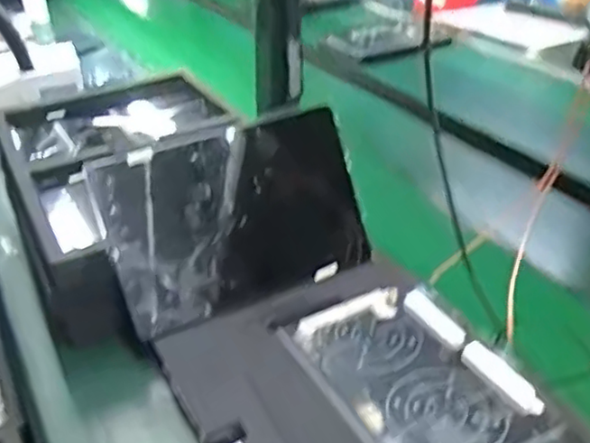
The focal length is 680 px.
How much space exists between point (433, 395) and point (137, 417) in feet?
0.819

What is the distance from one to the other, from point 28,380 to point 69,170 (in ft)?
0.762

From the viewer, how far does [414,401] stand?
0.539m

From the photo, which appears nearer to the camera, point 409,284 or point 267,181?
point 409,284

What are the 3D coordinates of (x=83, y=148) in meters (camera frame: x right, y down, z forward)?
(-0.256, -0.087, 0.806)

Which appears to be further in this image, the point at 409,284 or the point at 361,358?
the point at 409,284

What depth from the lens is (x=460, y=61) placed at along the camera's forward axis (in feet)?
4.462

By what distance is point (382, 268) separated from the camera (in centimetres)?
68.1

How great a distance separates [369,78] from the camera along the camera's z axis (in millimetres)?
1388

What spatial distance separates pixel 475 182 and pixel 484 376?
57.3 centimetres

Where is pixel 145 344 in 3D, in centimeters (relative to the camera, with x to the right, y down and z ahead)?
(-13.9, 11.5, 61.7)

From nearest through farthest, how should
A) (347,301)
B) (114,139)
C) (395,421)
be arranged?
(395,421), (347,301), (114,139)

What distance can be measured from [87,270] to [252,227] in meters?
0.293

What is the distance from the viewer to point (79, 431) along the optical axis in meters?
0.579

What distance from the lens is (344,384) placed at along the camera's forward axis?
0.553 meters

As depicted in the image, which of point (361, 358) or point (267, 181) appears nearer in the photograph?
point (361, 358)

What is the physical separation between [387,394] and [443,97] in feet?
3.086

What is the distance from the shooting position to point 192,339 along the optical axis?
61.9 centimetres

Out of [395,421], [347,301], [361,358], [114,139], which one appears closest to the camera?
[395,421]

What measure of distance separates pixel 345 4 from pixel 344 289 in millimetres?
1164

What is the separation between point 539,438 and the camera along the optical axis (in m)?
0.507

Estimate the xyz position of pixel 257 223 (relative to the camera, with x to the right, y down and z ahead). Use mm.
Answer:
(-49, 3, 868)

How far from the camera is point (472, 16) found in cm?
163.3
